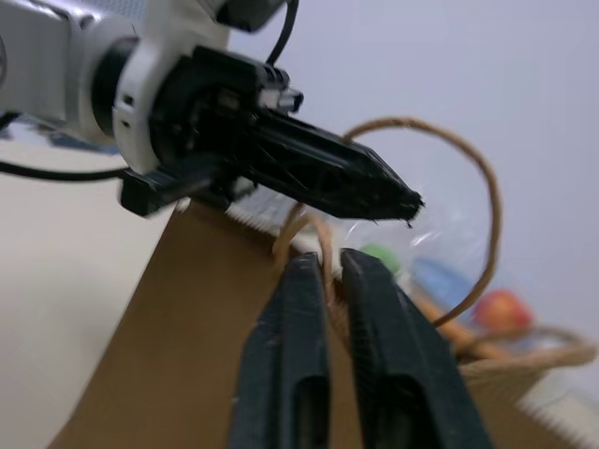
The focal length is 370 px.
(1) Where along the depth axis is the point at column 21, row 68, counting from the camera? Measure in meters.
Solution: 0.140
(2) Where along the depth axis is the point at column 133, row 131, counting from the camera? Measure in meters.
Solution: 0.138
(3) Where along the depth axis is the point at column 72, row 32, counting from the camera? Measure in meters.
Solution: 0.140
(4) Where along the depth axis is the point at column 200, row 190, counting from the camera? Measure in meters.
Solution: 0.140
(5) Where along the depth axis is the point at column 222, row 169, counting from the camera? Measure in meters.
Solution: 0.144
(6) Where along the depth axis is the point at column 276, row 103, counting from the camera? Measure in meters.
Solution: 0.164
